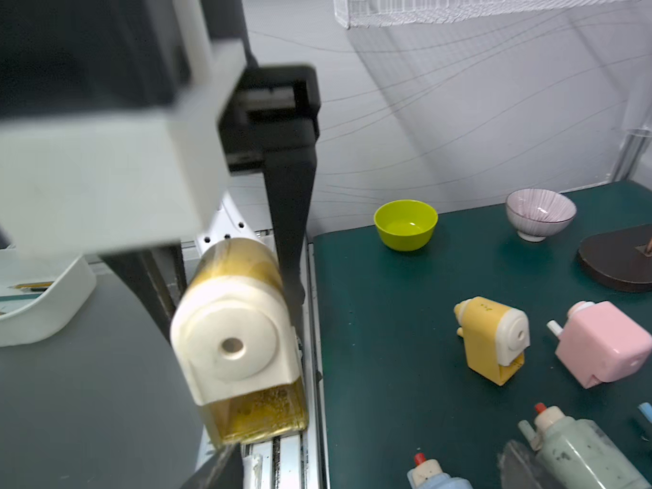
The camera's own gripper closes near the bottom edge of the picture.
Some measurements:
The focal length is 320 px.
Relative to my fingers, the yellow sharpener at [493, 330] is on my right.
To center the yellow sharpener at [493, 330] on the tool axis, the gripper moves 0.135 meters to the right and 0.116 meters down.
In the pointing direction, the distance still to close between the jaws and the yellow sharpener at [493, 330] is 0.230 meters.
